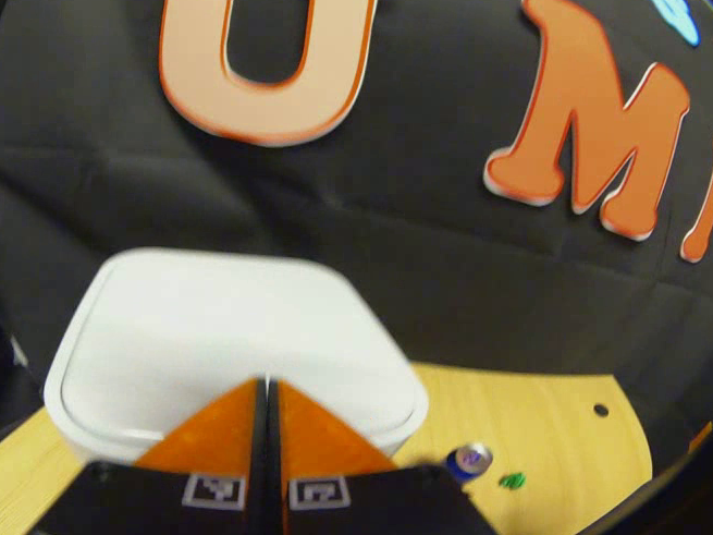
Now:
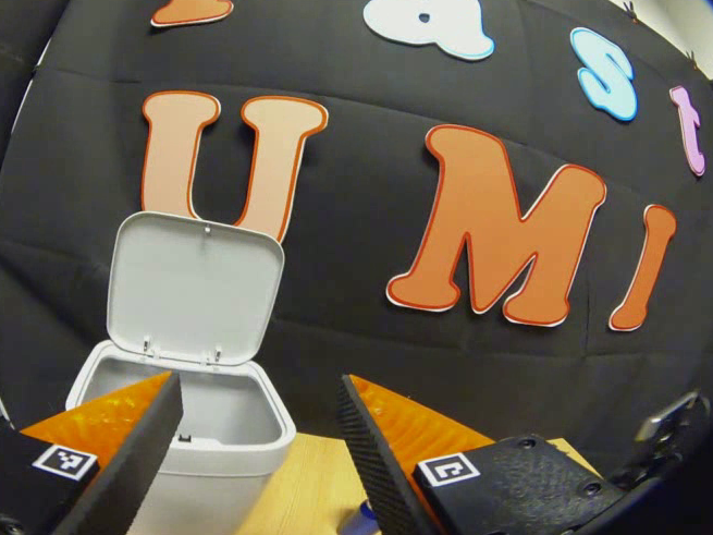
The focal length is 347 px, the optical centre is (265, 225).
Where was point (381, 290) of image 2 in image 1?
[478, 169]
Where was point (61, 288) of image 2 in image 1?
[65, 189]
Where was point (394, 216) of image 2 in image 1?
[493, 82]
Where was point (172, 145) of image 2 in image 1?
[197, 3]
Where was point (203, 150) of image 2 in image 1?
[239, 2]
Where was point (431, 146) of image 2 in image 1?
[529, 9]
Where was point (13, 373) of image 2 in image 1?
[24, 309]
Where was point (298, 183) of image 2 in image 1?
[374, 32]
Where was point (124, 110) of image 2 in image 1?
out of view
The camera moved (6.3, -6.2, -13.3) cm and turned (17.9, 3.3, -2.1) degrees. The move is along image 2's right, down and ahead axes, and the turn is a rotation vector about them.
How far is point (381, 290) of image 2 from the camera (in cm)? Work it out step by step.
Same point in image 1: (478, 169)
Lens distortion: too large to triangulate
Depth ≈ 53.4 cm
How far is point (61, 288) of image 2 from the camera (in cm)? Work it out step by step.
Same point in image 1: (65, 189)
Lens distortion: too large to triangulate
Depth ≈ 64.0 cm
